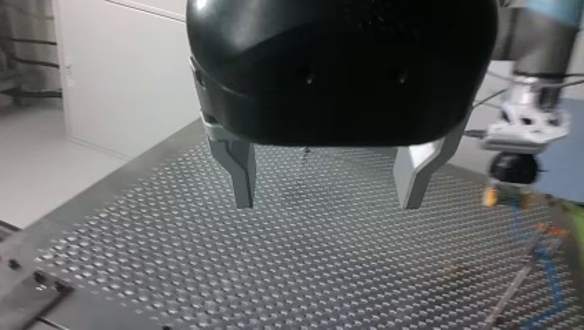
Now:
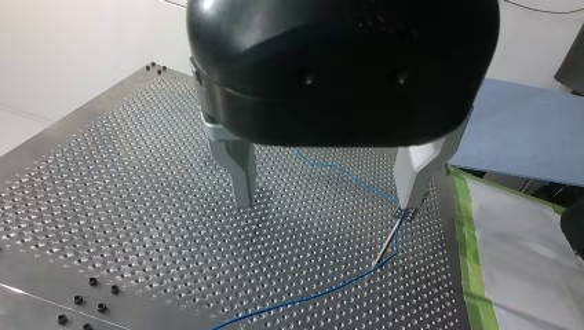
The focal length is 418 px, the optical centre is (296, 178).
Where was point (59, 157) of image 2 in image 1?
[140, 191]
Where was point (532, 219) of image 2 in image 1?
out of view
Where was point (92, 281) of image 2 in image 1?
[166, 329]
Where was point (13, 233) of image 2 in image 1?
[86, 272]
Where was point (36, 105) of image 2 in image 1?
[124, 145]
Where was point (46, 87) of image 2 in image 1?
[133, 128]
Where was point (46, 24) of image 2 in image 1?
[135, 69]
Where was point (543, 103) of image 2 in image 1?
out of view
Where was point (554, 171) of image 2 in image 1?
out of view
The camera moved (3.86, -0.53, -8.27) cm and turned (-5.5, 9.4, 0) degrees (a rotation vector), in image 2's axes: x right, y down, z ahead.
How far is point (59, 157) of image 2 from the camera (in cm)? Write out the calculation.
In image 1: (140, 191)
Lens distortion: small
Without the rotation = (140, 191) rotated by (5.5, -9.4, 0) degrees = (56, 150)
Disparity in y = 150 - 157 = -7 px, too small to triangulate
Estimated depth: about 70.4 cm
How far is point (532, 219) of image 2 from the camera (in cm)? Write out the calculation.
In image 1: out of view, so can't triangulate
Estimated depth: about 99.3 cm
